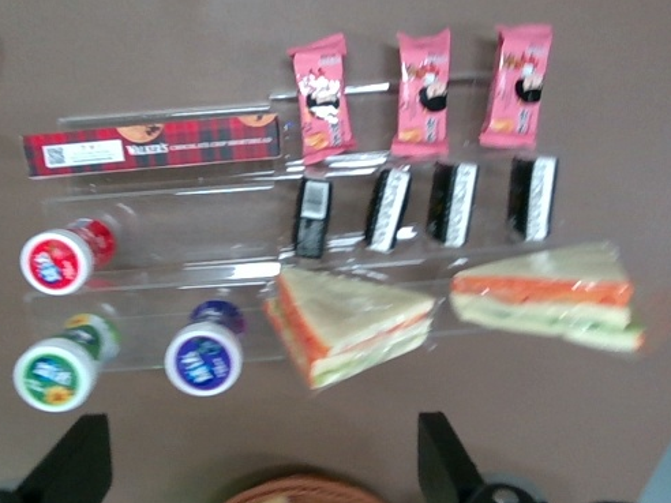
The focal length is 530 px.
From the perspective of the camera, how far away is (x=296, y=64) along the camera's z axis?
1.664ft

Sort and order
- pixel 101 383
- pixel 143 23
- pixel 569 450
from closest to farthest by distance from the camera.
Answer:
pixel 143 23
pixel 101 383
pixel 569 450

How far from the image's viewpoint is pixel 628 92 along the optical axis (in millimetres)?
606

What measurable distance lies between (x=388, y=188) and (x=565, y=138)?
27.3 cm

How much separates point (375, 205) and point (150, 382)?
1.217 feet

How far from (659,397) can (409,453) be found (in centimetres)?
32.3

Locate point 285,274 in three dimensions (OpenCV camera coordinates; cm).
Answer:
(-4.2, 1.9, 44.4)

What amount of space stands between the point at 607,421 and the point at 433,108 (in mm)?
467

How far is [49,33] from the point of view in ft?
1.782

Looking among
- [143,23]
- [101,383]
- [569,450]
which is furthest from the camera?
[569,450]

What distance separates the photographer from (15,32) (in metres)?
0.540

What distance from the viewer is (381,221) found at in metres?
0.468

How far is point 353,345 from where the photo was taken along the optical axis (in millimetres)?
388

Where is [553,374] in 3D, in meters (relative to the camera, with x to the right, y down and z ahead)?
(0.269, 0.152, 0.672)

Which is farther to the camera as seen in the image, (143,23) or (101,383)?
(101,383)

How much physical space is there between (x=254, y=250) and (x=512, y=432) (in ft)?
1.318

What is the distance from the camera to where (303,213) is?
0.462 metres

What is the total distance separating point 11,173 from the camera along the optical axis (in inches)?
22.49

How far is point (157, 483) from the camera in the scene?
26.21 inches

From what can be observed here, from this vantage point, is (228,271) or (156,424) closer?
(228,271)

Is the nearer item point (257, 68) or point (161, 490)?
point (257, 68)

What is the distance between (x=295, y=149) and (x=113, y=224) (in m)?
0.224

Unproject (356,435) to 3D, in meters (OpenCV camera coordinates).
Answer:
(0.026, 0.232, 0.672)
